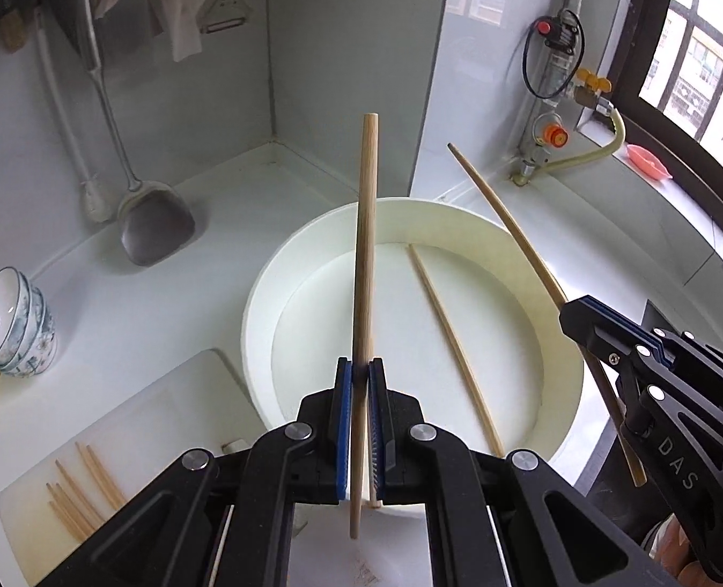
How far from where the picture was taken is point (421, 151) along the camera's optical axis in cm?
30.5

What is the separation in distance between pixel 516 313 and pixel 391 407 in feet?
0.943

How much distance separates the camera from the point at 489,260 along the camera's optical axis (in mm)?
349

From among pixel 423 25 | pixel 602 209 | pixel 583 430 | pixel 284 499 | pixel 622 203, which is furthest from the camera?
pixel 602 209

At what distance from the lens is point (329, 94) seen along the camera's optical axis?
339mm

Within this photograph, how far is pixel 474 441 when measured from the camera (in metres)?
0.249

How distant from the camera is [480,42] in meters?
0.238

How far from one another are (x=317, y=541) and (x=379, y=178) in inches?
14.59

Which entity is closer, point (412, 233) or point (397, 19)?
point (397, 19)

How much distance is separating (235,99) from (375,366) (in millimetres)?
440

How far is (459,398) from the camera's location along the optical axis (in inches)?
10.71

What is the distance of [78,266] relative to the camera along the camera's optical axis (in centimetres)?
33.3

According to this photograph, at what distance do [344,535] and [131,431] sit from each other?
213mm

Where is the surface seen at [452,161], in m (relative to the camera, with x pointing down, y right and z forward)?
(-0.161, 0.112, 0.368)

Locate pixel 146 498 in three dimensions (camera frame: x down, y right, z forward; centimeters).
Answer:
(4.3, -4.4, 4.7)

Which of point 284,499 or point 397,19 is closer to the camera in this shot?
point 284,499

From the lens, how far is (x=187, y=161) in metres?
0.390

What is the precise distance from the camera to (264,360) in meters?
0.260

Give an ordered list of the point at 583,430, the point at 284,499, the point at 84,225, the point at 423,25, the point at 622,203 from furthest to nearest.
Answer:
the point at 622,203
the point at 84,225
the point at 583,430
the point at 423,25
the point at 284,499

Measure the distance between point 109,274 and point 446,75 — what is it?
0.464m

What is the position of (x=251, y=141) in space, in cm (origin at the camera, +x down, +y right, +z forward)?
(-23.4, -17.0, 45.0)

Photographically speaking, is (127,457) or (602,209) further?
(602,209)

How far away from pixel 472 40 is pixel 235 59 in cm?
30.2
